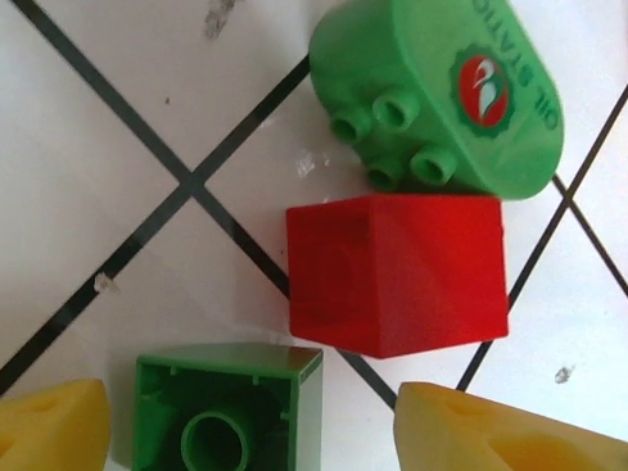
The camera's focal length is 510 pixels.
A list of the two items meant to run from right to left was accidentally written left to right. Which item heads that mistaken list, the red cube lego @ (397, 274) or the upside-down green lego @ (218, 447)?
The upside-down green lego.
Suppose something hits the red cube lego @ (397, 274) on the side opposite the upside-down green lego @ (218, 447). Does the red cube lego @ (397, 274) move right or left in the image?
Left.
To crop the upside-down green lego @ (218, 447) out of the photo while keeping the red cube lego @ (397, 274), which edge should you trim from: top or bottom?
Bottom.
